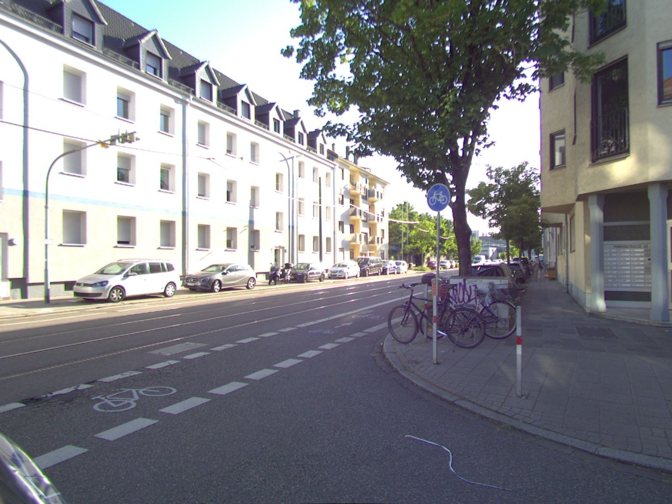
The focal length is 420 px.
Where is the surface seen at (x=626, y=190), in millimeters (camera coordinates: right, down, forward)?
(7545, -1542, 10652)

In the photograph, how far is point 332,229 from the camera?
41507 millimetres

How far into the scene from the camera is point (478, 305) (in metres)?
6.66

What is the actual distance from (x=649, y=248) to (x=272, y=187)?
26.1 meters

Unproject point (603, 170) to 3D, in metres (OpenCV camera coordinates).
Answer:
(6.05, -1.79, 9.27)

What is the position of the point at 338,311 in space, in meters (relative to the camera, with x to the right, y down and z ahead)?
(0.07, 1.63, 11.85)

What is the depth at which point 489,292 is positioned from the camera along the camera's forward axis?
23.5ft

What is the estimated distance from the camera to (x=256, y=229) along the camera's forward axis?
30844 mm

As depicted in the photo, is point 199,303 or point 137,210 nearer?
point 199,303

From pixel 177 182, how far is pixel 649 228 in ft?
72.2

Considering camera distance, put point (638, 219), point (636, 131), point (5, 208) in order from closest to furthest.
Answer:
point (636, 131), point (638, 219), point (5, 208)

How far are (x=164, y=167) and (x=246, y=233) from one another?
290 inches

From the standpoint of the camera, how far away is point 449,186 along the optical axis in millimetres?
8754

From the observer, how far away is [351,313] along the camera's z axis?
11.4 metres

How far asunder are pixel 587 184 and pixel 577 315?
119 inches

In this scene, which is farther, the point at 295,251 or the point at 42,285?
the point at 295,251

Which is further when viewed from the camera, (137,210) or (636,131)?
(137,210)

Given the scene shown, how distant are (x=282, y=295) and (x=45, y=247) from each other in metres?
10.0

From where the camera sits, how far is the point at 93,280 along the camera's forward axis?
16.2 meters

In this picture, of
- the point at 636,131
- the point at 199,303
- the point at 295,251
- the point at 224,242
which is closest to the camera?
the point at 636,131

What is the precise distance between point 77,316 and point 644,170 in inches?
565

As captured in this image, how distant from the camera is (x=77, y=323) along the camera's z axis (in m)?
10.3

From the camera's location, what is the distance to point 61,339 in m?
8.22
